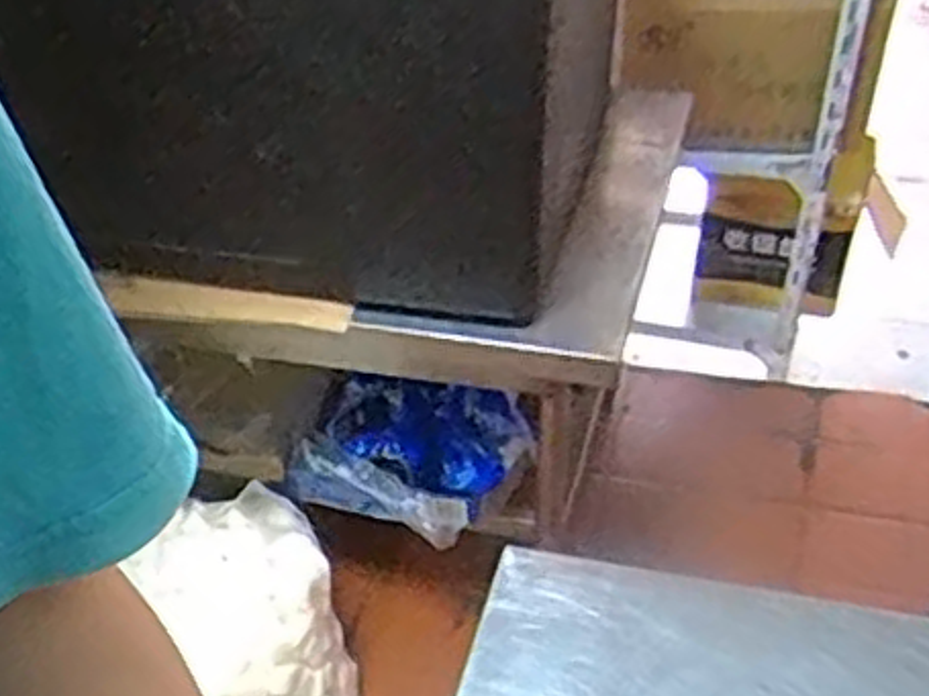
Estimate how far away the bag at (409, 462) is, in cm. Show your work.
Edges: (318, 419), (514, 484)
Actual span: about 28.0 cm
Apparent span = sqrt((514 - 318)^2 + (484 - 419)^2) = 206 px
Focal length: about 1160 px
Distance from the camera = focal length * actual span / apparent span = 1160 * 28.0 / 206 = 157.7 cm
